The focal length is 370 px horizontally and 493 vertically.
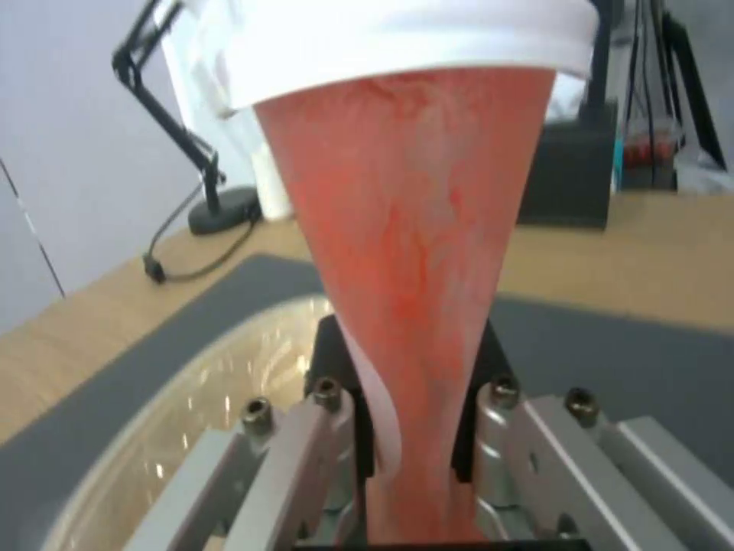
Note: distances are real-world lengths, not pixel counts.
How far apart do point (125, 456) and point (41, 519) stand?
5.14 inches

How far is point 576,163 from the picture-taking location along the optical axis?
438mm

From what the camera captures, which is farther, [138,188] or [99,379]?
[138,188]

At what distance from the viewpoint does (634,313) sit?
0.33m

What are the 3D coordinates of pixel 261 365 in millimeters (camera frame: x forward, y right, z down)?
(278, -80, 50)

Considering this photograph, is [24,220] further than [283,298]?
Yes

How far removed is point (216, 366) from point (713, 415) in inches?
13.32

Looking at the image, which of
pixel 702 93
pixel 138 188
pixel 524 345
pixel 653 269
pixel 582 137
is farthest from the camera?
pixel 702 93

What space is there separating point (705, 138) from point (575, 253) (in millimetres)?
1862

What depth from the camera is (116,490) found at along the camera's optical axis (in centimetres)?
20.3

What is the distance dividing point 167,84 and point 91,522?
1030 millimetres

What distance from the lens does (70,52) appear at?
0.87m

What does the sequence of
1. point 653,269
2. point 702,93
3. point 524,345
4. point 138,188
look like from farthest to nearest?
point 702,93
point 138,188
point 653,269
point 524,345

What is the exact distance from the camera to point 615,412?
259mm

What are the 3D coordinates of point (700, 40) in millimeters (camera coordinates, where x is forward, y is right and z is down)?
(2173, 1956, -1049)

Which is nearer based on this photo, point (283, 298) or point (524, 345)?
point (524, 345)

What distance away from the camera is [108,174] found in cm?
96.5

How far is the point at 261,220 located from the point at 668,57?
7.777ft

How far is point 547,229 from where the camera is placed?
476 mm

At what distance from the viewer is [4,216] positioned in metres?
0.86

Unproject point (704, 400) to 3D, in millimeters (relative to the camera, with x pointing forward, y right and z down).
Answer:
(253, 230, 63)

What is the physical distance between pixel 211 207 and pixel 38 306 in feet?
1.91

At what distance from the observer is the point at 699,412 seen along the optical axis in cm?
24.8
